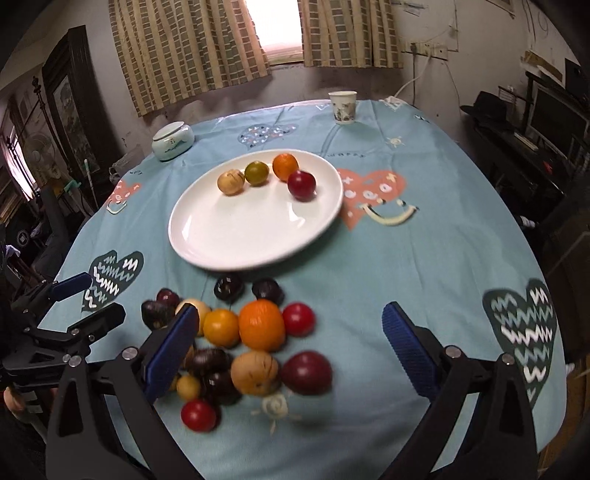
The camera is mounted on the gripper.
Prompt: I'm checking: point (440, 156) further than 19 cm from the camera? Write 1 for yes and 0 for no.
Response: 1

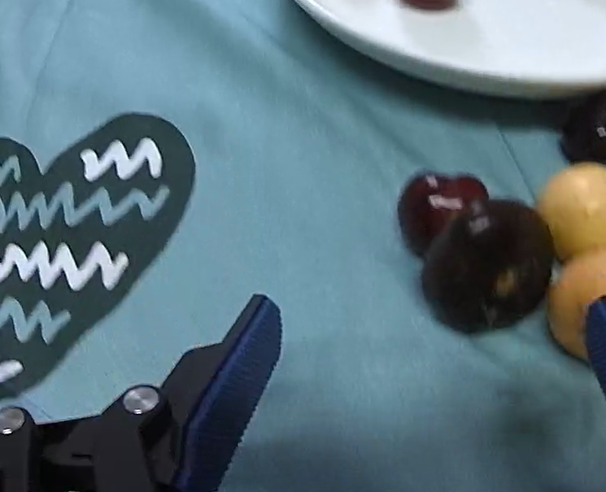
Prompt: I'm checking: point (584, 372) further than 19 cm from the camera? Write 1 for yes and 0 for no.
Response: 0

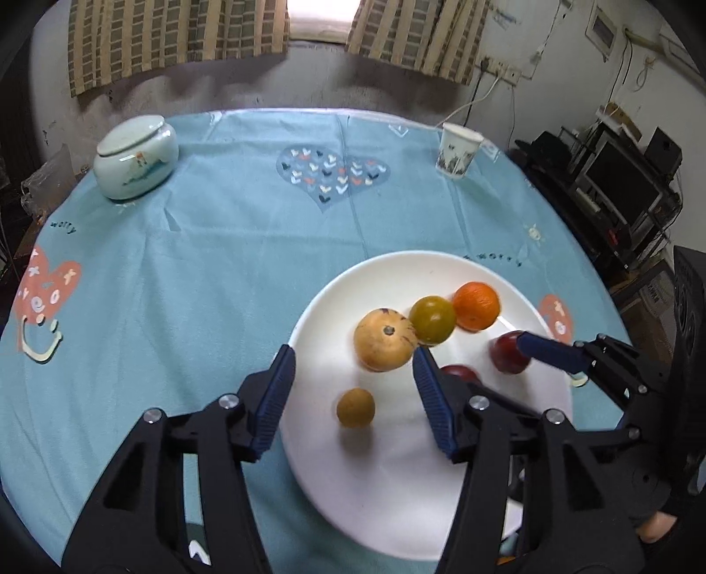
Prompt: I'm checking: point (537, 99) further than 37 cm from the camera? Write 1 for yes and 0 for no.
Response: 1

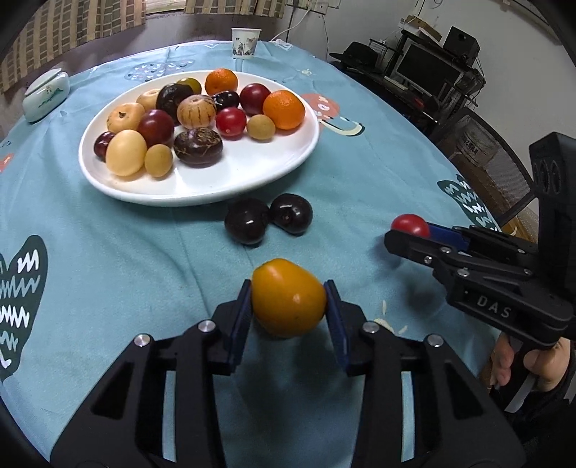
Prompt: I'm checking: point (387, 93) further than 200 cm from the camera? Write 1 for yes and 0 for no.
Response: 0

